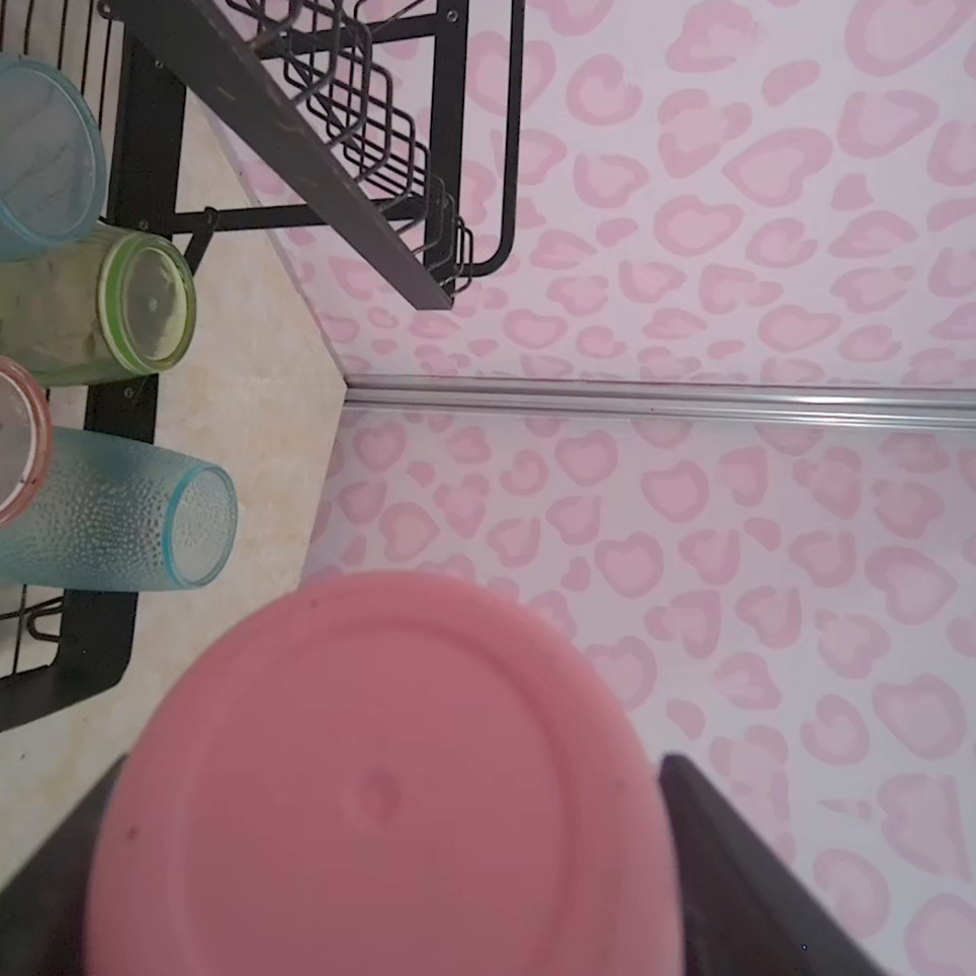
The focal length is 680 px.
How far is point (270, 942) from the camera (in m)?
0.061
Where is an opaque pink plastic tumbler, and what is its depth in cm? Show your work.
Location: (385, 835)
Edges: (112, 794), (659, 794)
Span in the image = 659 - 112 = 547 px
Physical span ≈ 5.6 cm
Depth = focal length * physical span / span in the image = 680 * 5.6 / 547 = 7.0 cm
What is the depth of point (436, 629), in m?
0.081
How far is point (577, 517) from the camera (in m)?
0.786
